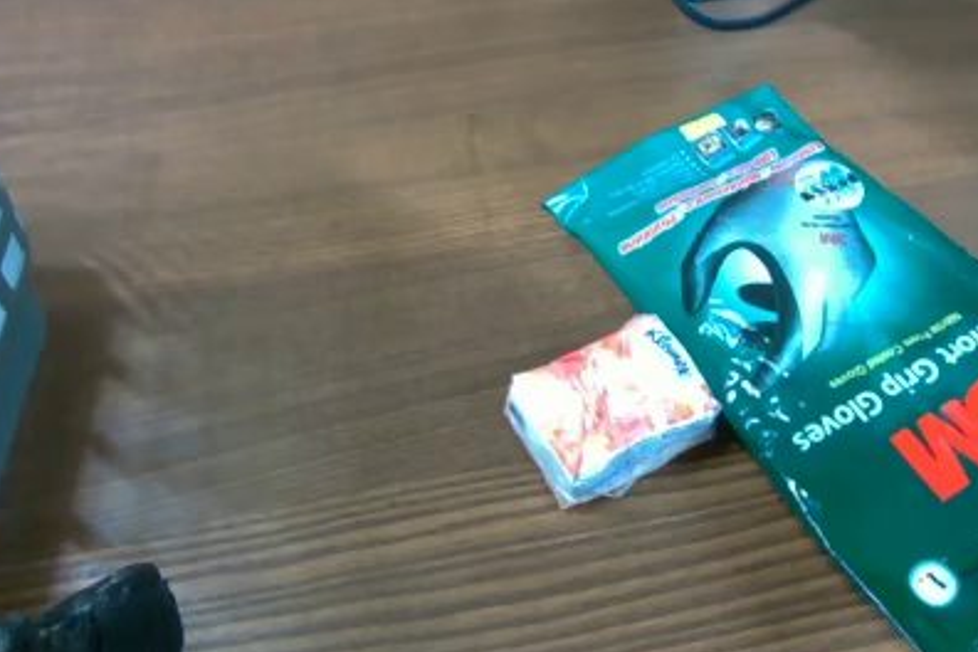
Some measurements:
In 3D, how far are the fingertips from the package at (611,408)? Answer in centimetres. 21.1 cm
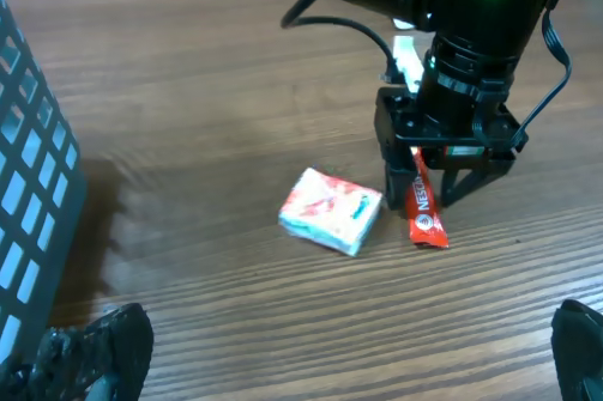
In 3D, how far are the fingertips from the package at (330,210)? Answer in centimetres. 22.0 cm
